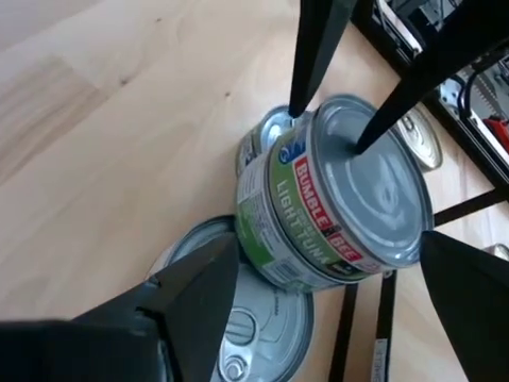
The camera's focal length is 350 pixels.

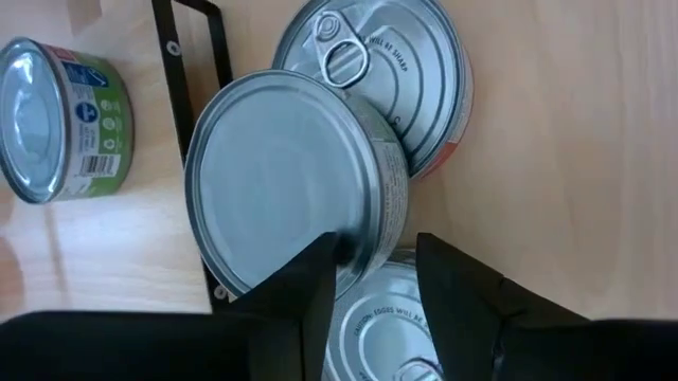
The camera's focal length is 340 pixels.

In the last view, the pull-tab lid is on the left.
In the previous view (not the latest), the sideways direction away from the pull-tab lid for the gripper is left.
